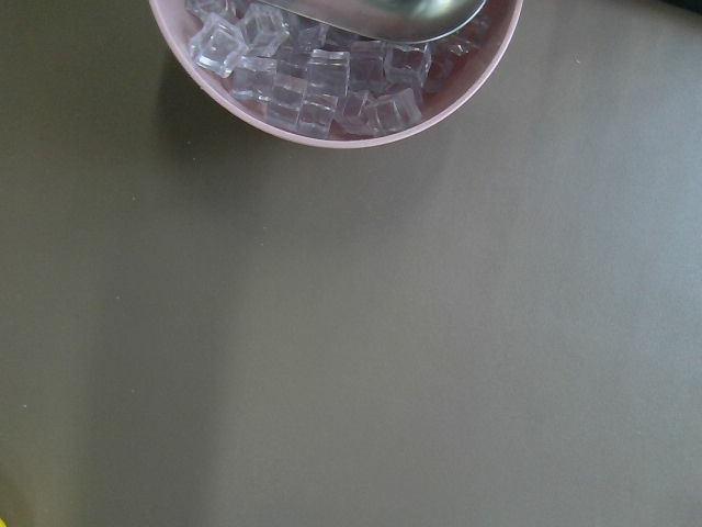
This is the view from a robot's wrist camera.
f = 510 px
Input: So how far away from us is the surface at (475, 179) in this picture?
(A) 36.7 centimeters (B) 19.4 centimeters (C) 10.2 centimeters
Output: A
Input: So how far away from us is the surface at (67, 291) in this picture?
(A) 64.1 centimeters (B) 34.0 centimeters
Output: B
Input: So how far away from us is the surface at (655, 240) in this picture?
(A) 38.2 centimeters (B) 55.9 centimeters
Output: A
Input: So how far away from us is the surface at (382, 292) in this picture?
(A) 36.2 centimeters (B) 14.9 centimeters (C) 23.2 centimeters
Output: A
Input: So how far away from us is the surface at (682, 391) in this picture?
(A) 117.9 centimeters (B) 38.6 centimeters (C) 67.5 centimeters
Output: B
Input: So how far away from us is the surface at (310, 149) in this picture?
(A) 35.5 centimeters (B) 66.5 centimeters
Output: A
